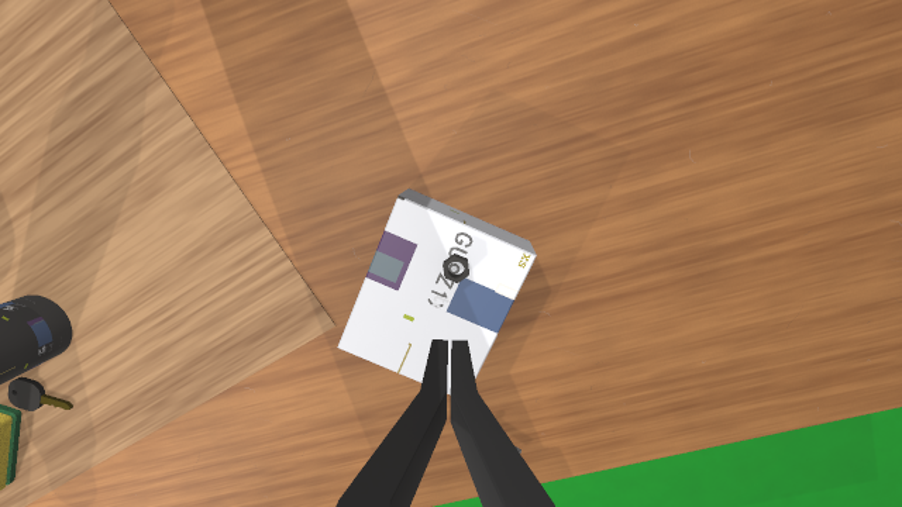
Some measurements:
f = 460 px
- forward gap from the gripper tips along the tool axis to the nut @ <451, 275> (millimetres): 99
- the point at <102, 438> in-plane TCP correction (millimetres): left by 249 / down by 162
- planar gripper move to the key @ <33, 396> (millimetres): left by 290 / down by 128
- the box @ <422, 293> left or right of hand: left
- fingertips to the point at <102, 438> along approach axis (millimetres): 133
- the box @ <422, 293> approach-axis distance ahead of gripper (millimetres): 102
